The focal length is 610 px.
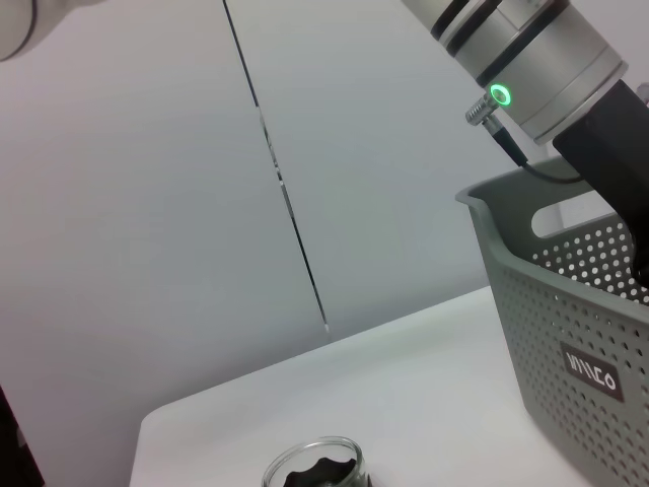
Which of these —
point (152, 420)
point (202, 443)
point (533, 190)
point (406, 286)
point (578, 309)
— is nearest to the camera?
point (578, 309)

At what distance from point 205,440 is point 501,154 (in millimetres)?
518

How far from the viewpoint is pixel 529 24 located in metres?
0.342

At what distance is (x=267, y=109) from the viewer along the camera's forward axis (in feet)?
2.563

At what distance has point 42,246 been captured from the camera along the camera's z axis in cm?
74.4

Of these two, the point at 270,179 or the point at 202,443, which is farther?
the point at 270,179

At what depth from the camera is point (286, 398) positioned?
676mm

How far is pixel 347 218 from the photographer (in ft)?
2.703

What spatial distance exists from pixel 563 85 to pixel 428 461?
303 millimetres

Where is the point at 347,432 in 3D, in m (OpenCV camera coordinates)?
(0.015, 0.172, 0.569)

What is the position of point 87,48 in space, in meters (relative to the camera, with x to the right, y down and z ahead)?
(-0.285, -0.233, 0.729)

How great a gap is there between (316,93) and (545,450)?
0.506 metres

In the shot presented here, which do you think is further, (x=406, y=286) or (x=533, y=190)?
(x=406, y=286)

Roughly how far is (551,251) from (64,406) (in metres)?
0.612

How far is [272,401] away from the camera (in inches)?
26.68

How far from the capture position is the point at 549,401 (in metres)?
0.430

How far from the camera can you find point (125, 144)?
0.750m

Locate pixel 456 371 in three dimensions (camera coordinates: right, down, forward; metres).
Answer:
(0.127, 0.126, 0.618)

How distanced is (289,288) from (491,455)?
0.402 meters

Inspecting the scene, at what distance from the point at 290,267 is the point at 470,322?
244 millimetres

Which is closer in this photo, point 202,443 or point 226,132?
point 202,443

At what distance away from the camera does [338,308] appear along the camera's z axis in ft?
2.790

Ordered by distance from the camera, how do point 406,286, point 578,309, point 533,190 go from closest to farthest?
point 578,309, point 533,190, point 406,286
